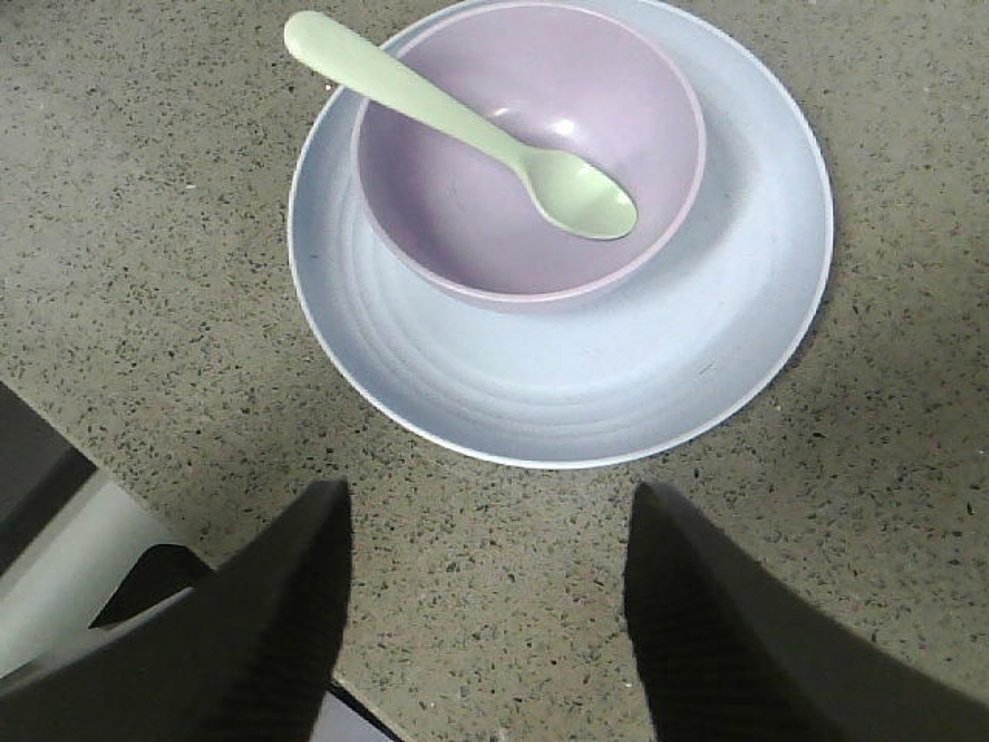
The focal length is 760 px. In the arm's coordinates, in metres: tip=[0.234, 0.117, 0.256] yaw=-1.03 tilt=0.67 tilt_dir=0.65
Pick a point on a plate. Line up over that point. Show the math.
Plate: pixel (615, 379)
Where the gripper would land: (523, 560)
Offset right in the image ≈ 0.038 m
Offset up in the image ≈ 0.072 m
Image right, in the arm's axes = (cos(yaw), sin(yaw)) = (cos(-1.03), sin(-1.03)) = (0.515, -0.857)
Image up, in the arm's axes = (-sin(yaw), cos(yaw)) = (0.857, 0.515)
Move = offset right × image right + offset up × image up = 0.038 × (0.515, -0.857) + 0.072 × (0.857, 0.515) = (0.081, 0.005) m
Goal = tip + move = (0.234, 0.117) + (0.081, 0.005) = (0.315, 0.122) m
Distance to move = √(0.081² + 0.005²) = 0.081 m
Already lined up (within 0.02 m)? 0.081 ≥ 0.02, so no
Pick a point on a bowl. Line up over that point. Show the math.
Bowl: pixel (567, 78)
Where the gripper would land: (523, 560)
Offset right in the image ≈ 0.020 m
Offset up in the image ≈ 0.202 m
Image right, in the arm's axes = (cos(yaw), sin(yaw)) = (cos(-1.03), sin(-1.03)) = (0.515, -0.857)
Image up, in the arm's axes = (-sin(yaw), cos(yaw)) = (0.857, 0.515)
Move = offset right × image right + offset up × image up = 0.020 × (0.515, -0.857) + 0.202 × (0.857, 0.515) = (0.183, 0.087) m
Goal = tip + move = (0.234, 0.117) + (0.183, 0.087) = (0.417, 0.204) m
Distance to move = √(0.183² + 0.087²) = 0.203 m
Already lined up (within 0.02 m)? 0.203 ≥ 0.02, so no
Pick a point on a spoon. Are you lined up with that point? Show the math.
Spoon: pixel (578, 200)
Where the gripper would land: (523, 560)
Offset right in the image ≈ 0.024 m
Offset up in the image ≈ 0.147 m
Image right, in the arm's axes = (cos(yaw), sin(yaw)) = (cos(-1.03), sin(-1.03)) = (0.515, -0.857)
Image up, in the arm's axes = (-sin(yaw), cos(yaw)) = (0.857, 0.515)
Move = offset right × image right + offset up × image up = 0.024 × (0.515, -0.857) + 0.147 × (0.857, 0.515) = (0.138, 0.055) m
Goal = tip + move = (0.234, 0.117) + (0.138, 0.055) = (0.372, 0.172) m
Distance to move = √(0.138² + 0.055²) = 0.149 m
Lined up (within 0.02 m)? 0.149 ≥ 0.02, so no
